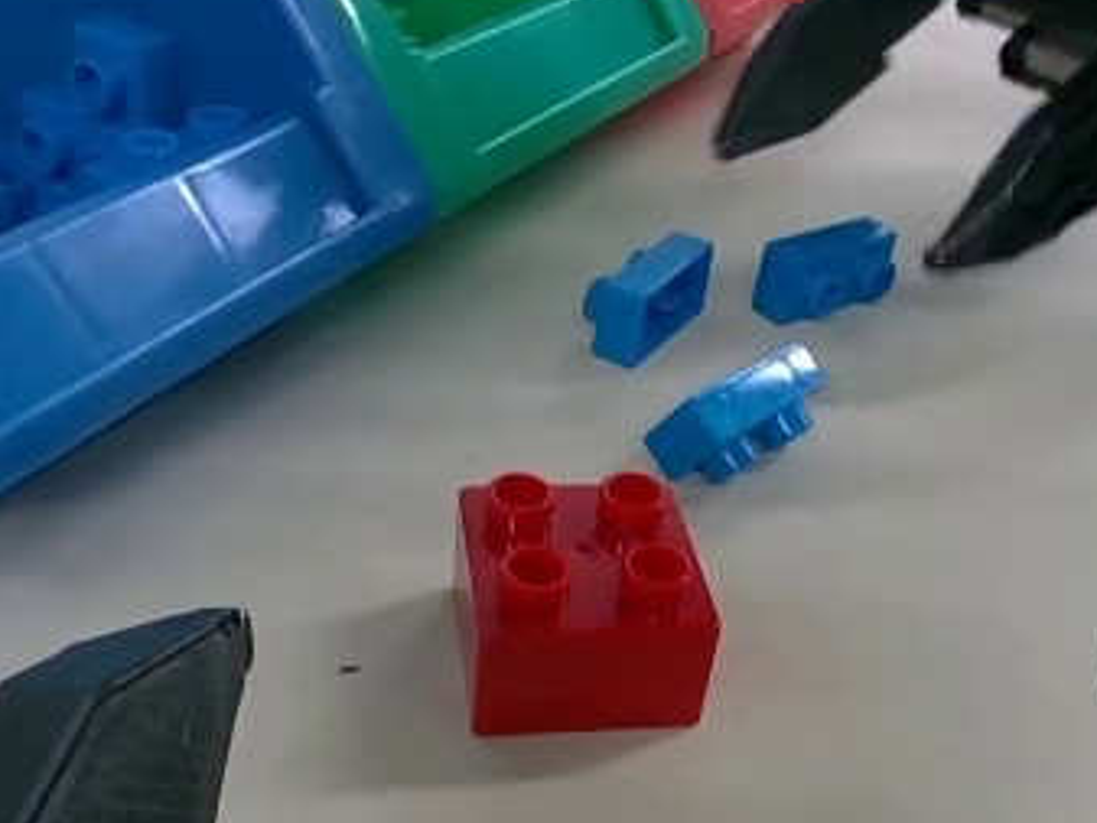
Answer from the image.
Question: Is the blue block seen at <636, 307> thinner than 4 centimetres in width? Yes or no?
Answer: Yes

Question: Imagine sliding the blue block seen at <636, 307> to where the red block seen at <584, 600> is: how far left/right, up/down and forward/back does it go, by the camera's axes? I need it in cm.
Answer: 0.9 centimetres left, 5.4 centimetres down, 7.3 centimetres back

